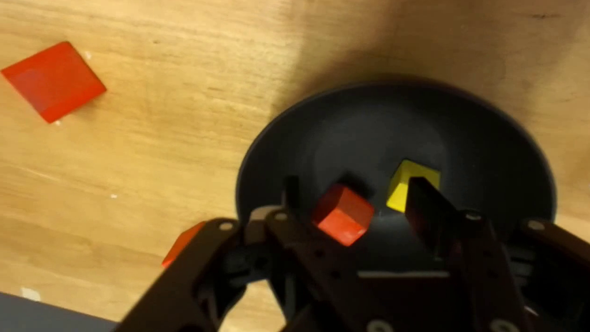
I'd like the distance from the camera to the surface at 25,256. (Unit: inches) approx. 15.4 in
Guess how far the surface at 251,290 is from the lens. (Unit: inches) approx. 13.9 in
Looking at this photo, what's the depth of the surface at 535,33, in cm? approx. 18.8 cm
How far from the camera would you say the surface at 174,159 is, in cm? approx. 27.9 cm
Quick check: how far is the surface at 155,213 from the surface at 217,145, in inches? approx. 4.1 in
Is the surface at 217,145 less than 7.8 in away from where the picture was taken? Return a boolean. false
